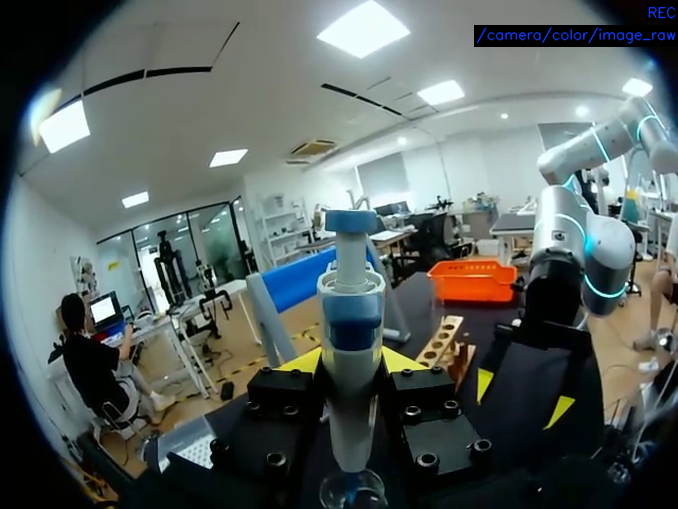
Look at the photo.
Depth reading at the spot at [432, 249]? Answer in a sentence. The z-distance from the camera to the spot at [432, 249] is 2.16 m.
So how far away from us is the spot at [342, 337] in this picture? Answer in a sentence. The spot at [342, 337] sits 0.09 m from the camera.
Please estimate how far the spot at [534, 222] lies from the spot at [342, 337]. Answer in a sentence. The distance separating the spot at [534, 222] and the spot at [342, 337] is roughly 2.30 m.
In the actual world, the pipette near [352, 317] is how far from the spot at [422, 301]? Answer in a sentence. The estimated distance from the spot at [422, 301] to the pipette near [352, 317] is 0.68 m.
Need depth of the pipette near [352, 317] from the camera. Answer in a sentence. From where the picture was taken, the pipette near [352, 317] is about 0.09 m away.
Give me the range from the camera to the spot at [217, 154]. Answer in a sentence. In this image, the depth of the spot at [217, 154] is roughly 2.84 m.
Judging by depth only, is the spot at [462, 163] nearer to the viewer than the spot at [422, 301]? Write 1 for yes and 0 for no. 0
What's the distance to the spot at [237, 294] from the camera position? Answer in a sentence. The spot at [237, 294] appears at a camera distance of 1.67 m.
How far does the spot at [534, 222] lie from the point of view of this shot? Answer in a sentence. From the viewpoint of this photo, the spot at [534, 222] is 1.54 m away.
